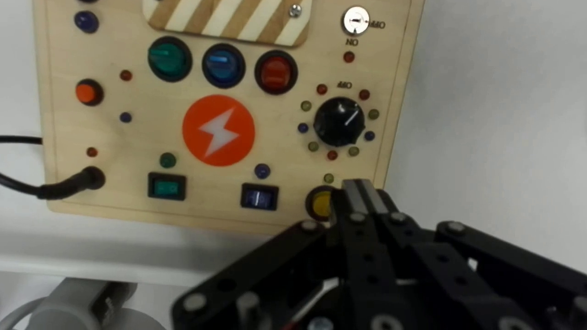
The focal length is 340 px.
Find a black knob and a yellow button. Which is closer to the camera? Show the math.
Black knob: at (339, 120), depth ≈ 16.4 cm
Yellow button: at (321, 200), depth ≈ 18.8 cm
Depths: 16.4 < 18.8
Closer to the camera: black knob
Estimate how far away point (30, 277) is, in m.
0.244
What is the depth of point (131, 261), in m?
0.214
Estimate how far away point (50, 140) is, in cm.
18.7
